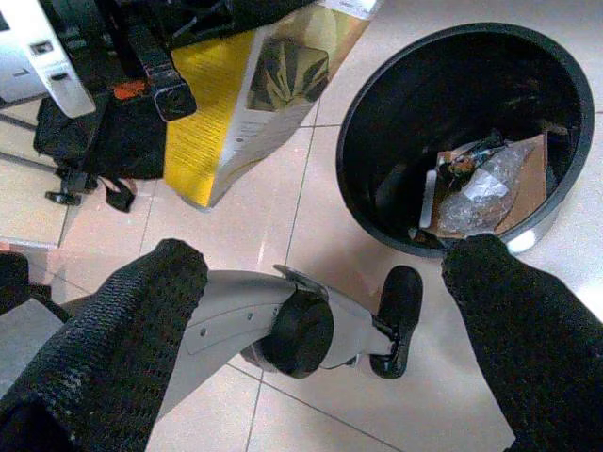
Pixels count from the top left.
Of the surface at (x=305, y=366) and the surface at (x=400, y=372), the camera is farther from the surface at (x=400, y=372).
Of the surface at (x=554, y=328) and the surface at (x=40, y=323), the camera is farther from the surface at (x=40, y=323).
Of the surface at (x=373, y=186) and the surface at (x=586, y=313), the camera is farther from the surface at (x=373, y=186).
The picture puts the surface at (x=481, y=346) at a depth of 0.084 m.
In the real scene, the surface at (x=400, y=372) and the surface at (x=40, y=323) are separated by 0.538 m, point to point.
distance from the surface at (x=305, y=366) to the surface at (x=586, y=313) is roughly 0.288 m
